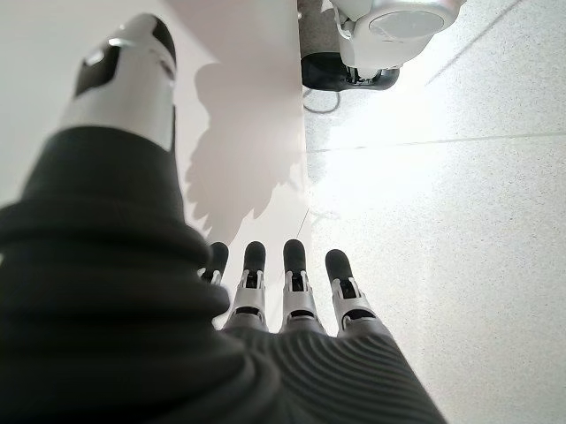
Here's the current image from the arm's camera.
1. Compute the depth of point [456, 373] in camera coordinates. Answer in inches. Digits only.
25.7
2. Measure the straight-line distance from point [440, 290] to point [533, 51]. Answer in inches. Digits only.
18.6
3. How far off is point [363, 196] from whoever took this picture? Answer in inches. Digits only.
23.6
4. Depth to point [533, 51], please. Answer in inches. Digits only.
18.8
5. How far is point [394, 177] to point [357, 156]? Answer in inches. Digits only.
3.4
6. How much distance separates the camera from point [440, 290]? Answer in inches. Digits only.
24.2
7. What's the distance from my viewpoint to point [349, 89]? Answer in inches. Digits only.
21.7
